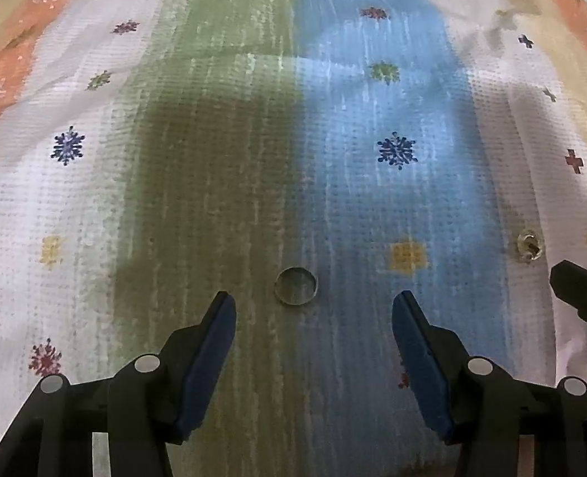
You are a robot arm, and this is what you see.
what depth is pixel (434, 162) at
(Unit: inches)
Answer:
7.0 inches.
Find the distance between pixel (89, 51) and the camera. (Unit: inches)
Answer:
7.5 inches.
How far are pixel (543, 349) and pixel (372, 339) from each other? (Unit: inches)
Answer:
4.1 inches.
